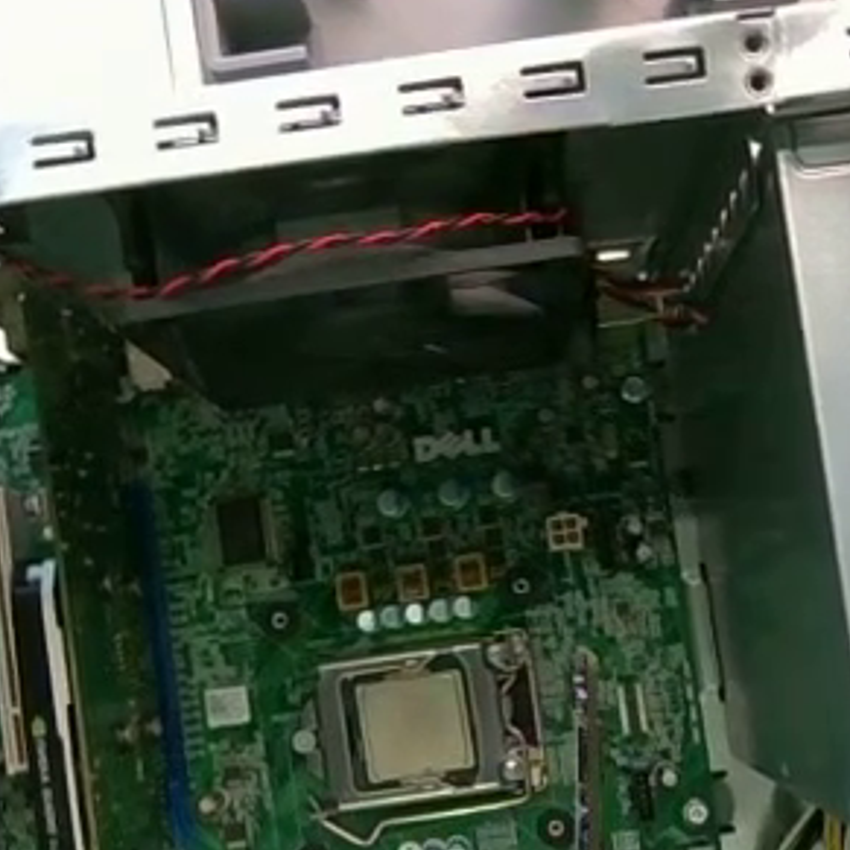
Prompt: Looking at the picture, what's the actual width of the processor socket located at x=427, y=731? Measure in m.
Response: 0.066 m.

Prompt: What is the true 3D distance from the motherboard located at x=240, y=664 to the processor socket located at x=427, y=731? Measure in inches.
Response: 2.4 in.

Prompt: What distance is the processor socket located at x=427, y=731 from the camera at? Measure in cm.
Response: 35.2 cm.

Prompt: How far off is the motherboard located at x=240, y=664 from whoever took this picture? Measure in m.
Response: 0.357 m.

